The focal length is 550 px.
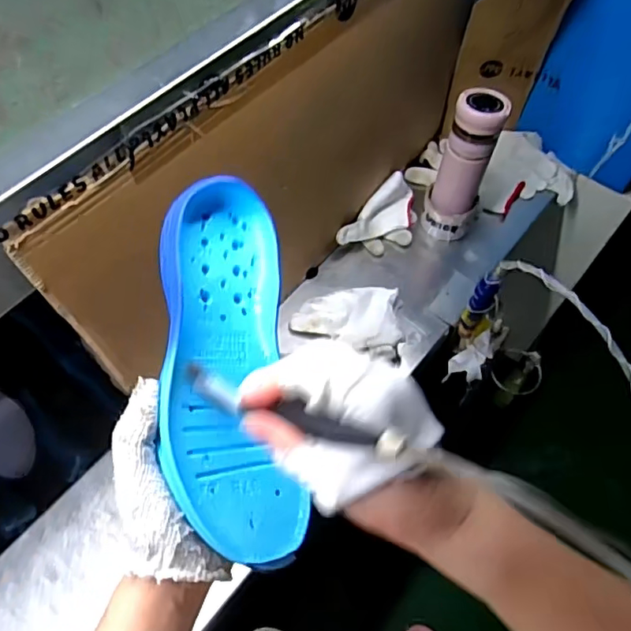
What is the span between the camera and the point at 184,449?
0.349 meters

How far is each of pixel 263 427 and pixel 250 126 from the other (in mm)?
338

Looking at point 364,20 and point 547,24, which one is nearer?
point 364,20

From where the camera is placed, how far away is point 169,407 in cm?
34.5

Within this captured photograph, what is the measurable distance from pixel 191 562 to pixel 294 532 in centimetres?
6.5

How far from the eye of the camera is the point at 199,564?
339 millimetres

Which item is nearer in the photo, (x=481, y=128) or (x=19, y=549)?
(x=19, y=549)

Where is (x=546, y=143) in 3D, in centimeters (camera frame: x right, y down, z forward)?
(42.1, -31.4, 99.9)

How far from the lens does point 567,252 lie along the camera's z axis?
3.601 feet

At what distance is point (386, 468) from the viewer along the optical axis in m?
0.277

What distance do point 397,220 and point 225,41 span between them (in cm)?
49.0

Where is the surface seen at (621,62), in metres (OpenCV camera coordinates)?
(0.462, -0.382, 0.828)

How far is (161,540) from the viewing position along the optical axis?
0.329 meters

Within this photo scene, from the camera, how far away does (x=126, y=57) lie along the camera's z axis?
45.6cm

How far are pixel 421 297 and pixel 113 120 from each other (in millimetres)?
556

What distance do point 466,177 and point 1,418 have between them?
743 millimetres

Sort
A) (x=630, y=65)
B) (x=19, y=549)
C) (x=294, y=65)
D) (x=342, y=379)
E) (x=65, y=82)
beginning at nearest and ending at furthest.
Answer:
(x=342, y=379), (x=65, y=82), (x=294, y=65), (x=19, y=549), (x=630, y=65)

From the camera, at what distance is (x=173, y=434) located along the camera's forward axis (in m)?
0.343

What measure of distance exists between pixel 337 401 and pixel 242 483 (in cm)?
11.4

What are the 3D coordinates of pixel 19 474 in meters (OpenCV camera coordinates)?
(-0.405, 0.217, 0.747)

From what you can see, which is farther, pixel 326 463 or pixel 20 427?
pixel 20 427

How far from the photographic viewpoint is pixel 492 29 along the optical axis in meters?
0.801

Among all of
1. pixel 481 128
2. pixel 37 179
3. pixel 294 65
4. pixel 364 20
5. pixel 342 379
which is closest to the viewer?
pixel 342 379
